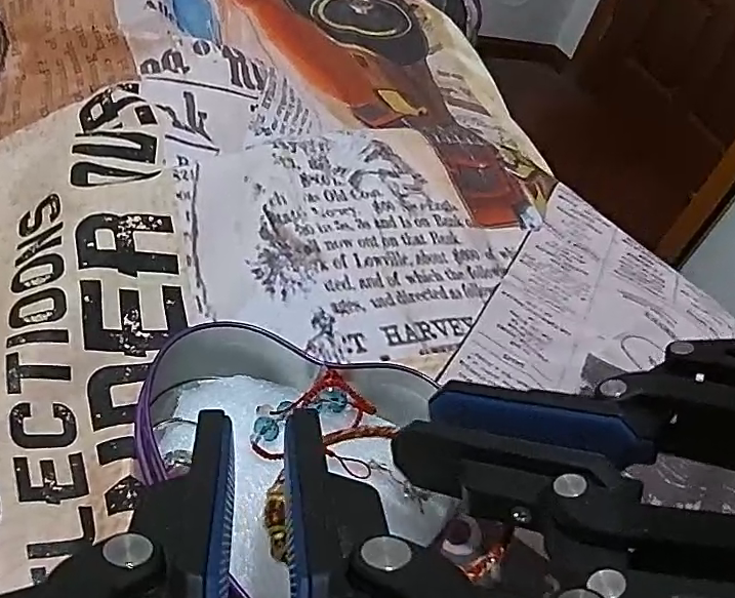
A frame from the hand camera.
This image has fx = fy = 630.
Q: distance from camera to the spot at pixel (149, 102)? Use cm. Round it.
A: 33 centimeters
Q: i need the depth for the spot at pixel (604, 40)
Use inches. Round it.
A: 77 inches
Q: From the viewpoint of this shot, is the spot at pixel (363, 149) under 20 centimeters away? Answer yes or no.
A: no
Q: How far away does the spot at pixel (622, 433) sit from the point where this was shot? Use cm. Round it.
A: 14 centimeters
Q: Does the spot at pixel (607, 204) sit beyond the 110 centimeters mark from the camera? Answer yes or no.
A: yes
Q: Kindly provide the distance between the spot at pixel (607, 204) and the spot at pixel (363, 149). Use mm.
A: 1503 millimeters
